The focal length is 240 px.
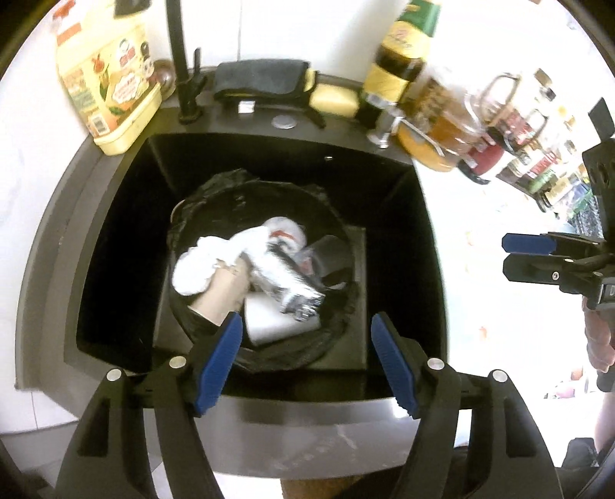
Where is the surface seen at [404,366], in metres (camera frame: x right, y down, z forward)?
(0.034, 0.040, 0.074)

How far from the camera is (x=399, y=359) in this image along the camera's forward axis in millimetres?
78

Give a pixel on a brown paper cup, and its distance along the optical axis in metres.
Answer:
[223,296], 0.257 metres

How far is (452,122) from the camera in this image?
0.232 meters

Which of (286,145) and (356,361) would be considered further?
(356,361)

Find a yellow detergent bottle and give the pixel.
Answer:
(108,85)

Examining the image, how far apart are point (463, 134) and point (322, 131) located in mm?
200

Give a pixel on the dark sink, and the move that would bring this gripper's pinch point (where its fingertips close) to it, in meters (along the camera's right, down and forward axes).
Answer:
[115,238], offset (-0.243, -0.057, 0.095)

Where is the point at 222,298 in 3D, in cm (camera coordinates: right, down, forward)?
(-9.9, 4.9, 25.6)

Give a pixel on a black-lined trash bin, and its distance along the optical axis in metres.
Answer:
(327, 215), 0.322 metres

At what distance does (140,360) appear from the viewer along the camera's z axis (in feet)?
0.901

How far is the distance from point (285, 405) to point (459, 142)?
37.5cm

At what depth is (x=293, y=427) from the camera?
6.53 inches

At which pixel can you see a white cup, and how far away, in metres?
[269,326], 0.281 metres

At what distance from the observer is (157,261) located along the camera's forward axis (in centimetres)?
34.4

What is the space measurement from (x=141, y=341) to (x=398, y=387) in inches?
14.64

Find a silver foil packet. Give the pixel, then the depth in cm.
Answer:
[288,284], 25.9 cm

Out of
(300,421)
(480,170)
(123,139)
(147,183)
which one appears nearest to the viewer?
(300,421)

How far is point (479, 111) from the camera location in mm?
208

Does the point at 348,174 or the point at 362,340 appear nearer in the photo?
the point at 348,174

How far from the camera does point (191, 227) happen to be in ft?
0.946

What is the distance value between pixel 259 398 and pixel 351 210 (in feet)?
1.109

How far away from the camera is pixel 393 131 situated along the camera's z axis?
0.283 m
